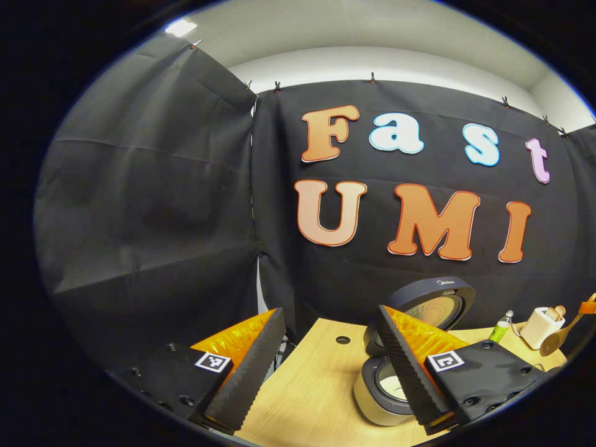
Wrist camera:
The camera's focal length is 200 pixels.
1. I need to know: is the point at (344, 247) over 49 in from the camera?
No.
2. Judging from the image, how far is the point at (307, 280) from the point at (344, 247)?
Roughly 11.8 in in a straight line.
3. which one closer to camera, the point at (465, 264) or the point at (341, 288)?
The point at (465, 264) is closer to the camera.
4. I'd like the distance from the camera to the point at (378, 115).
Close to 29.0 in.
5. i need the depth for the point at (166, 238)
21.4 in or so.
